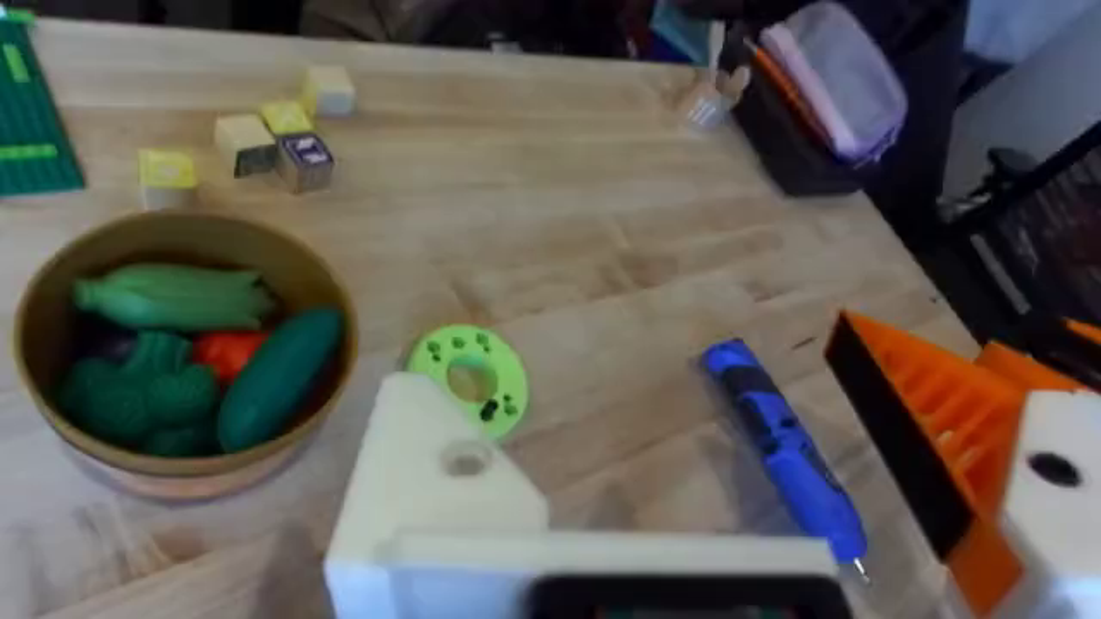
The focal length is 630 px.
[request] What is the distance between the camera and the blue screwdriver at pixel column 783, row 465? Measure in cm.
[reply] 51.7 centimeters
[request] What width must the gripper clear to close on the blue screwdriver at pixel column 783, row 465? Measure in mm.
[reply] 45 millimeters
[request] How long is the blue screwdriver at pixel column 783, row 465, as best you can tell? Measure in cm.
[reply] 23.5 centimeters
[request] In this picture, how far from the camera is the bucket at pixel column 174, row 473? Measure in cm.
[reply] 27.3 centimeters
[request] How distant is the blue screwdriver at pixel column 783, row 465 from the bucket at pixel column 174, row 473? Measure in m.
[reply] 0.436 meters
